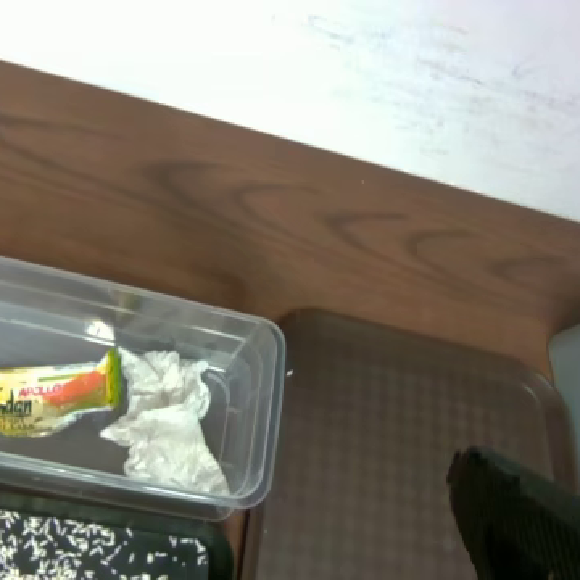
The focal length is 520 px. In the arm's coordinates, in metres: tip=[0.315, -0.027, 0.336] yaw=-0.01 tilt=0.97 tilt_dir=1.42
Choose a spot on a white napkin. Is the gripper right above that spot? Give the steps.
White napkin: pixel (158, 432)
Where the gripper would land: (112, 549)
Offset right in the picture ~ 0.025 m
Offset up in the picture ~ 0.079 m
Picture right, in the arm's axes = (cos(yaw), sin(yaw)) = (cos(-0.01), sin(-0.01)) = (1.000, -0.010)
Picture up, in the arm's axes = (-sin(yaw), cos(yaw)) = (0.010, 1.000)
Move = offset right * picture right + offset up * picture up = 0.025 * (1.000, -0.010) + 0.079 * (0.010, 1.000) = (0.026, 0.079) m
New position = tip + move = (0.315, -0.027) + (0.026, 0.079) = (0.341, 0.052) m
Length of the move = sqrt(0.026**2 + 0.079**2) = 0.083 m
Lined up (within 0.02 m)? 0.083 >= 0.02, so no
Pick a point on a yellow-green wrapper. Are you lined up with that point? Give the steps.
Yellow-green wrapper: pixel (23, 401)
Where the gripper would land: (112, 549)
Offset right in the picture ~ -0.080 m
Offset up in the picture ~ 0.103 m
Picture right, in the arm's axes = (cos(yaw), sin(yaw)) = (cos(-0.01), sin(-0.01)) = (1.000, -0.010)
Picture up, in the arm's axes = (-sin(yaw), cos(yaw)) = (0.010, 1.000)
Move = offset right * picture right + offset up * picture up = -0.080 * (1.000, -0.010) + 0.103 * (0.010, 1.000) = (-0.079, 0.104) m
New position = tip + move = (0.315, -0.027) + (-0.079, 0.104) = (0.236, 0.077) m
Length of the move = sqrt((-0.079)**2 + 0.104**2) = 0.131 m
Lined up (within 0.02 m)? 0.131 >= 0.02, so no
